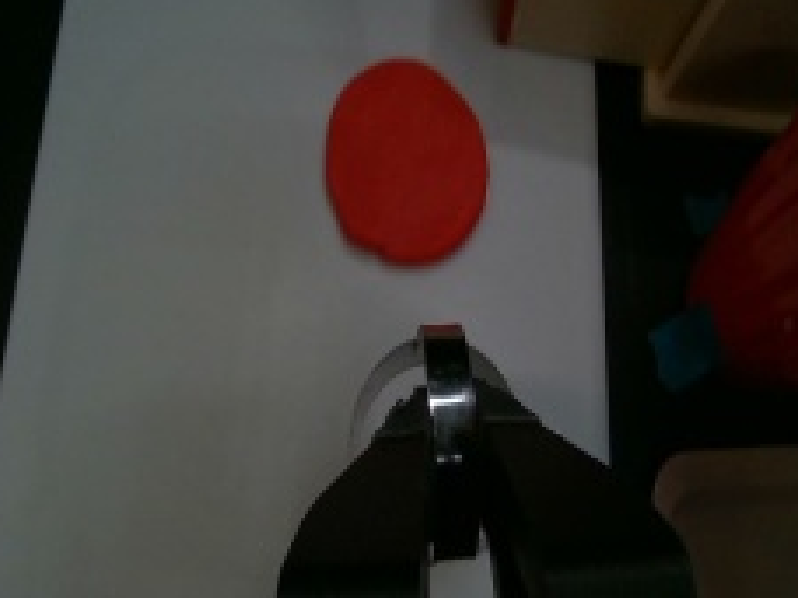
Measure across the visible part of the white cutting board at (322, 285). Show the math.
Physical span ≈ 27.6 cm
Edge pixels: (19, 285), (600, 285)
Span in pixels = 600 − 19 = 581 px
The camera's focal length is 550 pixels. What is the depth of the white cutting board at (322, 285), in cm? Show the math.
Distance = focal length × physical span ÷ span in pixels = 550 × 27.6 ÷ 581 = 26.1 cm
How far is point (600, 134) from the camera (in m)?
0.29
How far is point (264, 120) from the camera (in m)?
0.28
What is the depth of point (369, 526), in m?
0.08
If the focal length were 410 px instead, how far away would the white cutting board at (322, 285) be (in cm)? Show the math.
Distance = focal length × physical span ÷ span in pixels = 410 × 27.6 ÷ 581 = 19.5 cm
